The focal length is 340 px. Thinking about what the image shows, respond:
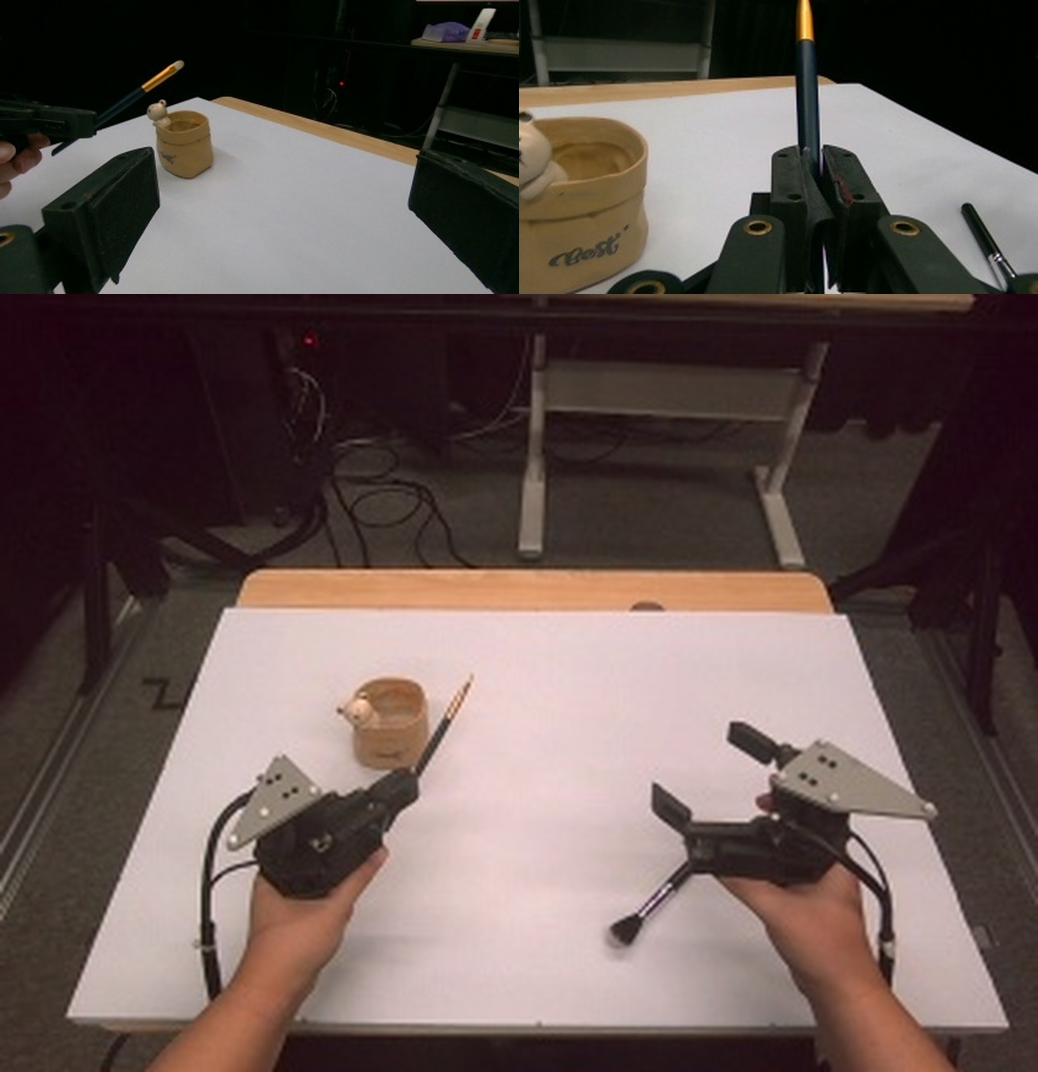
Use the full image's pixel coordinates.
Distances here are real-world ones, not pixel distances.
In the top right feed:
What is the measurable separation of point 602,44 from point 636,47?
151mm

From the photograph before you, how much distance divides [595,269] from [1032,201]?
469 millimetres

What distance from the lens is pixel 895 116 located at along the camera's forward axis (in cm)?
56.4

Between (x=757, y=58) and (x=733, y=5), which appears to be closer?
(x=733, y=5)

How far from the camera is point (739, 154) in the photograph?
351 millimetres

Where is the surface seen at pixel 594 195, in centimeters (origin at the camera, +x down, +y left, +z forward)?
(2.3, 8.8, 16.1)

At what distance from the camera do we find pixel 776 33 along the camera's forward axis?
228.2 centimetres

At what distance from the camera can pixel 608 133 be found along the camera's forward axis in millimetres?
208

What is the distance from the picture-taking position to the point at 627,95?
456 mm

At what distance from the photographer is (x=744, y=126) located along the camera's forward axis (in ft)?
1.34

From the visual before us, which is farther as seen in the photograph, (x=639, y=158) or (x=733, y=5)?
(x=733, y=5)

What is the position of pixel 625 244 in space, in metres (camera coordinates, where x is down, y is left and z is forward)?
(0.056, 0.088, 0.192)

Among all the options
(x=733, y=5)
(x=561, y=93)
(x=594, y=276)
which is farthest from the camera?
(x=733, y=5)

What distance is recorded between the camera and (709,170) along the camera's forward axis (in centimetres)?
31.6

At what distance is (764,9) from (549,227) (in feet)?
7.42

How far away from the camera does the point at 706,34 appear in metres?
1.77

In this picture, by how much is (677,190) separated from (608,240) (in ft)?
0.34
